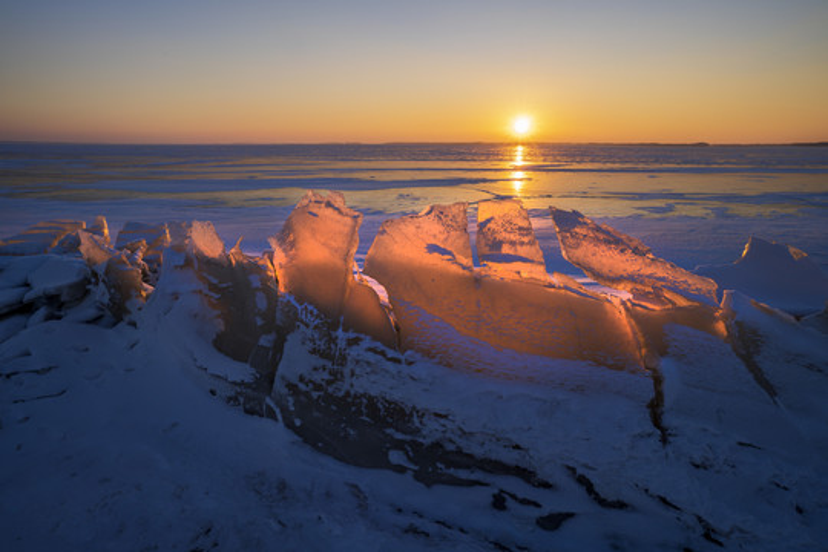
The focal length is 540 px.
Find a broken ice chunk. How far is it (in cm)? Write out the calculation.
Position in the image: (485, 302)
Opposite edges: (368, 256), (638, 364)
Apparent size = √((638 − 368)² + (364 − 256)²) = 291 px
True size ≈ 120.0 cm
Distance from the camera = focal length × true size / apparent size = 540 × 120.0 / 291 = 222.7 cm
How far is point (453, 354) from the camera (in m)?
2.04
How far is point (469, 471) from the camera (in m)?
1.81
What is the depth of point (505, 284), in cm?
233.2
